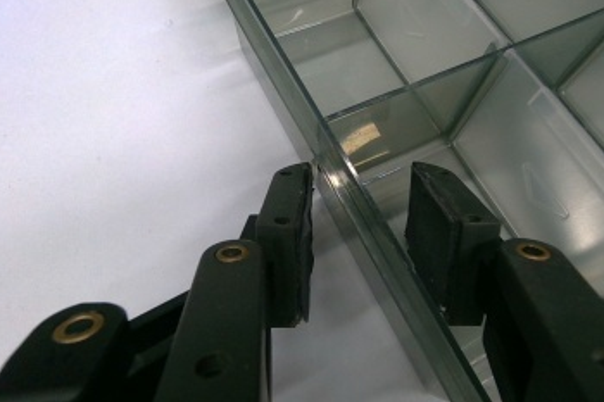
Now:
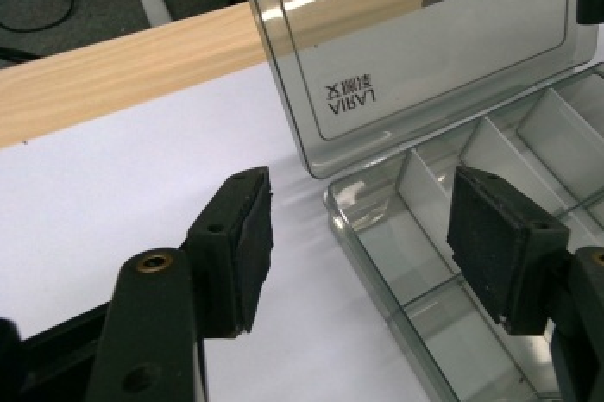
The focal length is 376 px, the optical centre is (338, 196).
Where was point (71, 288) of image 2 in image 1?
out of view
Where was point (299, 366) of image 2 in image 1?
[166, 255]
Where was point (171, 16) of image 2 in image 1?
out of view
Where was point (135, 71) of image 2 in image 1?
out of view
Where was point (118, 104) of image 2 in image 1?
out of view
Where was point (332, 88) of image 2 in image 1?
out of view
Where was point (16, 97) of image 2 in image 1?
out of view
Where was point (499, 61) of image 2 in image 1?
out of view
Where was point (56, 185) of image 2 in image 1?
out of view
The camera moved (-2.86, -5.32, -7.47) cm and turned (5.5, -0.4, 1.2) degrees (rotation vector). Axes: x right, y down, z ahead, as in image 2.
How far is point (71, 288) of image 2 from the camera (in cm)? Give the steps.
Match in image 1: out of view, so can't triangulate
Depth by eye ~ 18.8 cm
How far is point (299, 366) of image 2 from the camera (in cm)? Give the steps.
Match in image 1: (166, 255)
Lens distortion: small
Without the rotation = (166, 255) rotated by (-5.5, 0.4, -1.2) degrees = (167, 296)
Parallax in x = 167 - 299 = -132 px
Pixels from centre = 167 - 338 = -171 px
Depth = (focal length * move right - pixels from centre * move ahead) / parallax = (376 * (-2.86) - (-171) * (-7.47)) / (-132) = (-1075.36 - 1277.37) / (-132) = -2352.73 / (-132) = 17.8 cm
